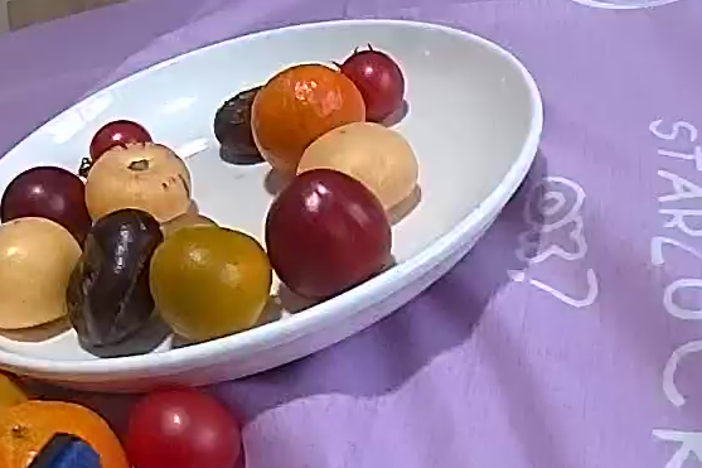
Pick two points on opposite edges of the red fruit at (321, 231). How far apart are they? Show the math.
Actual span ≈ 3.9 cm
Opposite edges: (268, 258), (379, 203)
Span in pixels = √((379 - 268)² + (258 - 203)²) = 124 px
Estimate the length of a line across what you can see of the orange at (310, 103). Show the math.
Actual span ≈ 4.5 cm
Opposite edges: (256, 141), (347, 78)
Span in pixels = √((347 - 256)² + (141 - 78)²) = 111 px
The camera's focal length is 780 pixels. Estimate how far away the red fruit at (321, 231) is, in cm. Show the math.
Distance from the camera = focal length · actual span / span in pixels = 780 · 3.9 / 124 = 24.5 cm
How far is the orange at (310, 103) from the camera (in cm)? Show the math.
Distance from the camera = focal length · actual span / span in pixels = 780 · 4.5 / 111 = 31.6 cm
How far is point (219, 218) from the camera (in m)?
0.317
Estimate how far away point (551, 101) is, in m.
0.364
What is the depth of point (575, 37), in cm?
41.8
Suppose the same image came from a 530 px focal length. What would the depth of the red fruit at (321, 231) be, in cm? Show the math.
Distance from the camera = focal length · actual span / span in pixels = 530 · 3.9 / 124 = 16.7 cm
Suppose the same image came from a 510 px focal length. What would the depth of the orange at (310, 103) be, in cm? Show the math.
Distance from the camera = focal length · actual span / span in pixels = 510 · 4.5 / 111 = 20.7 cm
